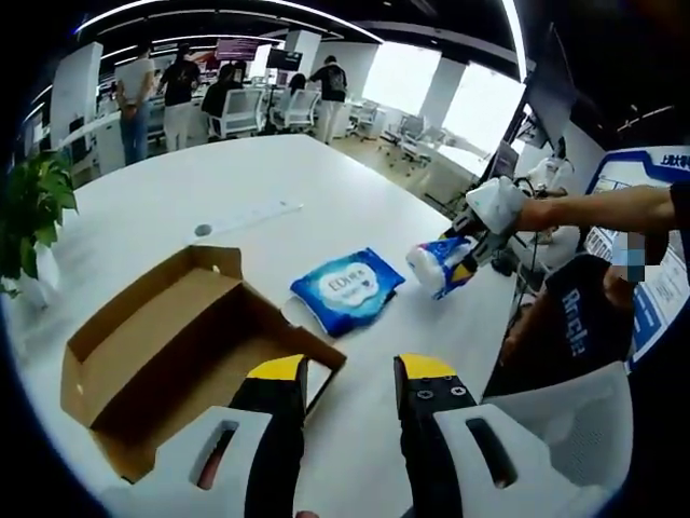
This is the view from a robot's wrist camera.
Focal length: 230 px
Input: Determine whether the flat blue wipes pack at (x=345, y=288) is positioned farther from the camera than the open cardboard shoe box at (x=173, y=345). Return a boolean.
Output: true
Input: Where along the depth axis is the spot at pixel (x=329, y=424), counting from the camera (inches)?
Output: Its depth is about 9.1 in.
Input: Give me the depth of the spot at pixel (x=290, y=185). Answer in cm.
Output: 62.4 cm from the camera.
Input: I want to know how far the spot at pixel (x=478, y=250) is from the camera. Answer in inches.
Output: Estimated at 13.3 in.
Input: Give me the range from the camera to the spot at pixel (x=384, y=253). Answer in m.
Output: The camera is 0.512 m from the spot at pixel (x=384, y=253).
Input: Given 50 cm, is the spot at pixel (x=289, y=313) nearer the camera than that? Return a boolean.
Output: true
